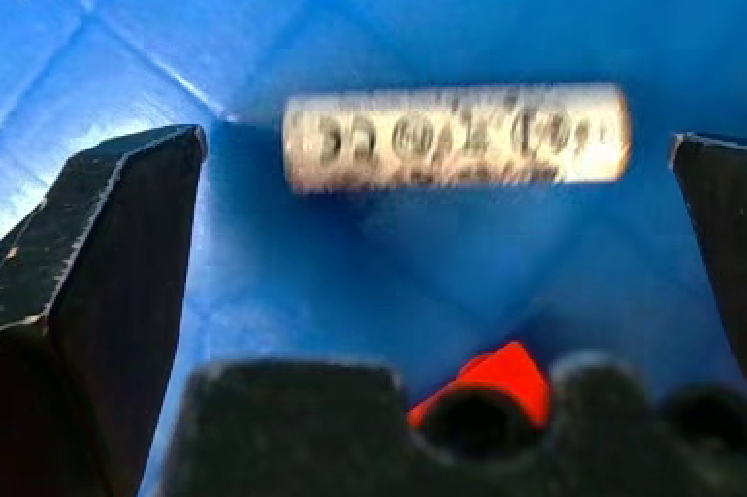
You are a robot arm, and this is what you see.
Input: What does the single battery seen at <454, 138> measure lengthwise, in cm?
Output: 4.7cm
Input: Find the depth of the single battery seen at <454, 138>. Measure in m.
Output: 0.102m
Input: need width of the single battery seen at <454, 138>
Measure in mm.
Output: 13mm
